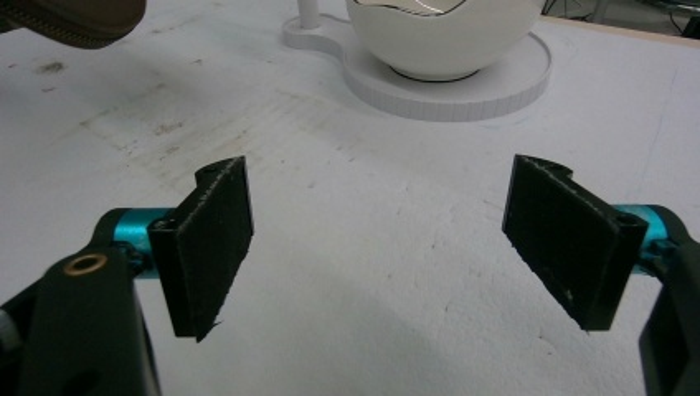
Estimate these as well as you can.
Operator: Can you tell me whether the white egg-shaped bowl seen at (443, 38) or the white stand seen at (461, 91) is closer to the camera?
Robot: the white egg-shaped bowl
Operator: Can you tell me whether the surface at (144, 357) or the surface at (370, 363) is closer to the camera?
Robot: the surface at (144, 357)
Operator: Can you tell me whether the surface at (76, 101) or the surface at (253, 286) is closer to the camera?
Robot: the surface at (253, 286)
